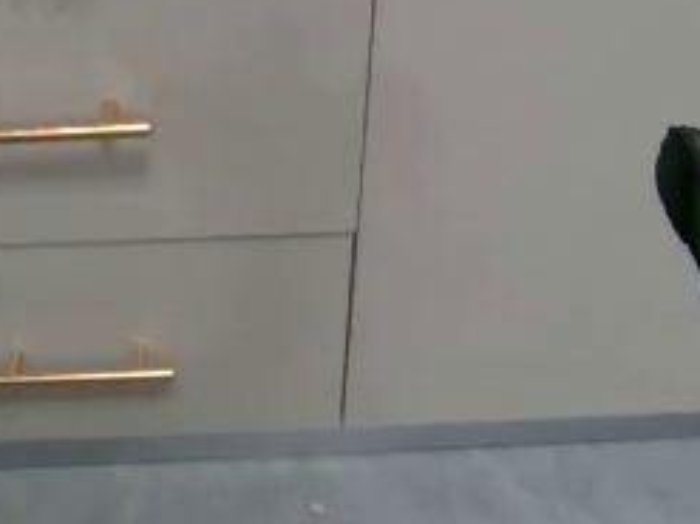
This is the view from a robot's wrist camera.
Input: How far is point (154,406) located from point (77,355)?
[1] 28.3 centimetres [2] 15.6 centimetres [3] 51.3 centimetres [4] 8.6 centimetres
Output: [4] 8.6 centimetres
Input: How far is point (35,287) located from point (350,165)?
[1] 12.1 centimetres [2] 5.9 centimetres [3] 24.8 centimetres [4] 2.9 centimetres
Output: [3] 24.8 centimetres
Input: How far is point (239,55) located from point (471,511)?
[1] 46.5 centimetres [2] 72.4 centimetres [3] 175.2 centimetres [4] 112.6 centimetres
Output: [1] 46.5 centimetres
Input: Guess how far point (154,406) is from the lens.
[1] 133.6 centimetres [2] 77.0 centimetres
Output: [2] 77.0 centimetres
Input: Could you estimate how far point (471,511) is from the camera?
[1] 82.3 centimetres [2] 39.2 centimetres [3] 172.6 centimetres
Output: [1] 82.3 centimetres
